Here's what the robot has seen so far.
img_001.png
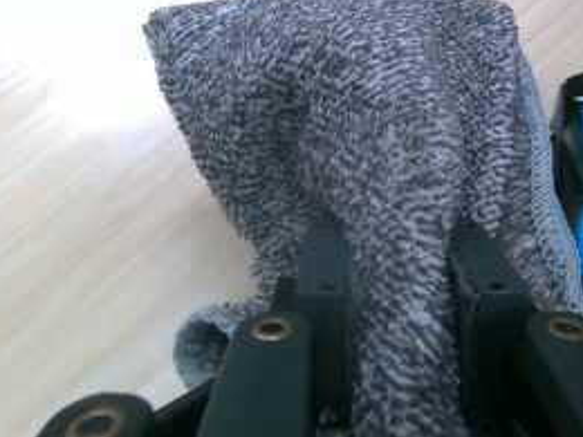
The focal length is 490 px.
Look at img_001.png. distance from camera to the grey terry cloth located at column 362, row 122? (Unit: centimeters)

about 8.1 cm

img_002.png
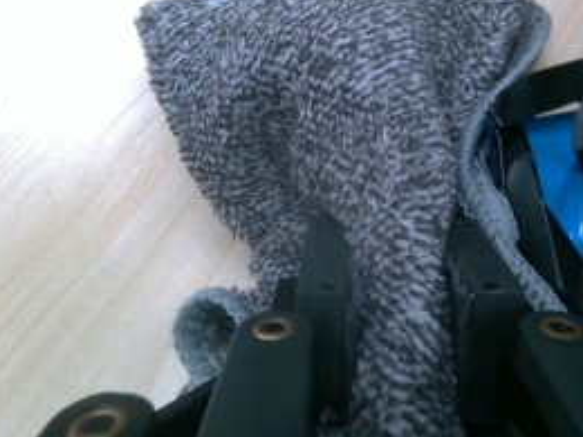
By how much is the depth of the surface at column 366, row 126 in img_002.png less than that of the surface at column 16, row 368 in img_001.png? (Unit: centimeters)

6.7 cm

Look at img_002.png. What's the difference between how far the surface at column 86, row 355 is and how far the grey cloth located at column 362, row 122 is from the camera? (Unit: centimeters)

about 4.0 cm

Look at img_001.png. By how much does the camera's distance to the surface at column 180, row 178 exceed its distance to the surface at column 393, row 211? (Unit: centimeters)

about 10.8 cm

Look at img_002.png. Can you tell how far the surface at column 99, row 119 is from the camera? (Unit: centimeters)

about 15.6 cm

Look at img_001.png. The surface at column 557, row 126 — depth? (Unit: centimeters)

about 16.0 cm

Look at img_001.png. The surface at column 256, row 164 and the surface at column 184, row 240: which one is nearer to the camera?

the surface at column 256, row 164

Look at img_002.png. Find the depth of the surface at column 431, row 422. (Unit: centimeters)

about 7.2 cm

